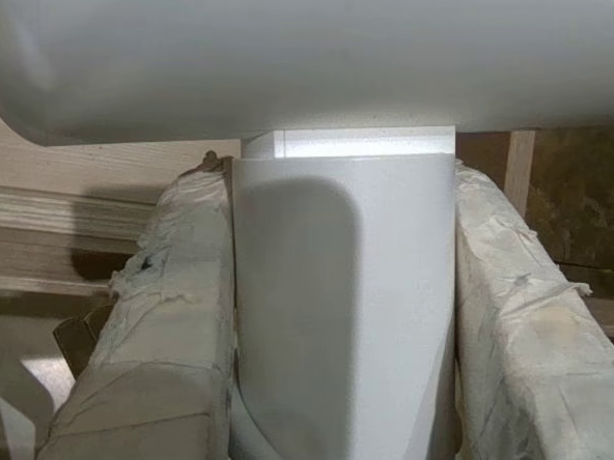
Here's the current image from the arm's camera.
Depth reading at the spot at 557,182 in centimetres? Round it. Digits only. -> 57
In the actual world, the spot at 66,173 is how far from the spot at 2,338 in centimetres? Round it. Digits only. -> 23
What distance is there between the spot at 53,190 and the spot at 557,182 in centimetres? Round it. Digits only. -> 40
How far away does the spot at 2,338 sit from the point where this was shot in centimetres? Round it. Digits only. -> 61
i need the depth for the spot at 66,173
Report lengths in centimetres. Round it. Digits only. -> 46
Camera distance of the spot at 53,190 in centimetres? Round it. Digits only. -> 46
